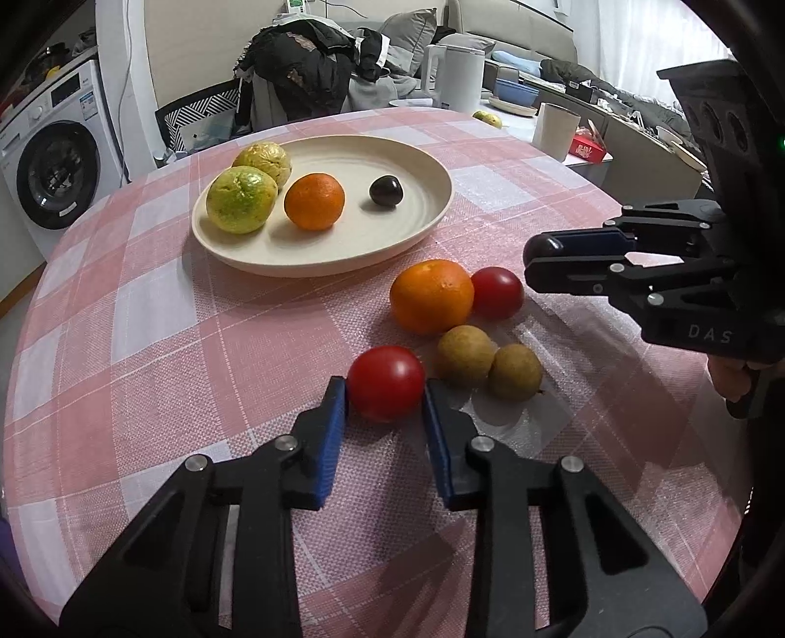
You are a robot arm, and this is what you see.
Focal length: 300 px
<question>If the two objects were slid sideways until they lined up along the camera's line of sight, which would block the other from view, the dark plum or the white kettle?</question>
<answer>The dark plum.</answer>
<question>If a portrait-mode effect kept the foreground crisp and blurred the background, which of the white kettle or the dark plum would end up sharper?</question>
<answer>The dark plum.</answer>
